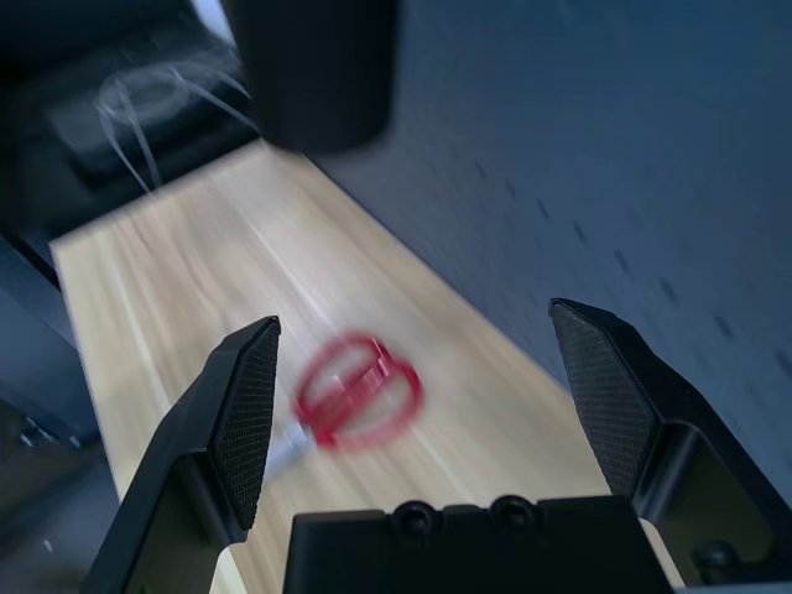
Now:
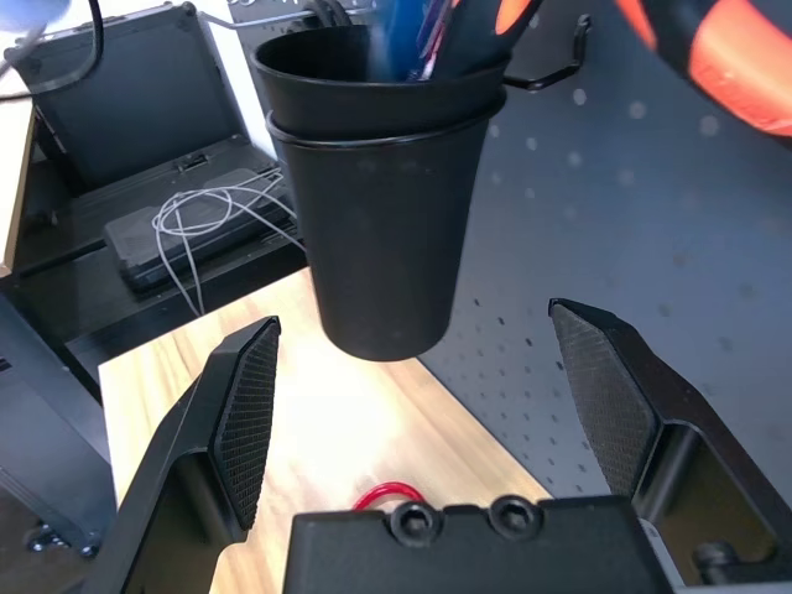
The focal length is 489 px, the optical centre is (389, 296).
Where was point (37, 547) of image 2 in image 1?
[27, 441]
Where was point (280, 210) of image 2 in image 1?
[236, 92]
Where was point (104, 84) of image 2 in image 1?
out of view
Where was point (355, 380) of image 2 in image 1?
[317, 245]
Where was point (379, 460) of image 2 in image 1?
[342, 316]
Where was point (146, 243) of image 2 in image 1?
[92, 128]
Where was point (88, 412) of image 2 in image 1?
[53, 303]
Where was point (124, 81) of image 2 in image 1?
out of view
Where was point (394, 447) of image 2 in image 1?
[356, 303]
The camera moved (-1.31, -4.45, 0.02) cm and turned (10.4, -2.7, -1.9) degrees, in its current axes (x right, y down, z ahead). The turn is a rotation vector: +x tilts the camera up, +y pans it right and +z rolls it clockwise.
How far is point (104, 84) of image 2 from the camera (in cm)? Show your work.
Match in image 1: out of view, so can't triangulate
Depth ≈ 106.8 cm
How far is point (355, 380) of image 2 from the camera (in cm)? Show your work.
Match in image 1: (317, 245)
Lens distortion: small
With the camera's turn undone = (317, 245) rotated by (-10.4, 2.7, 1.9) degrees = (341, 332)
Shift in y = 332 - 380 = -48 px
Pixels from centre = 332 - 296 = 36 px
Depth = (focal length * move down - pixels from centre * move ahead) / shift = (489 * (-4.45) - 36 * 0.02) / (-48) = (-2176.05 - 0.72) / (-48) = -2176.77 / (-48) = 45.3 cm
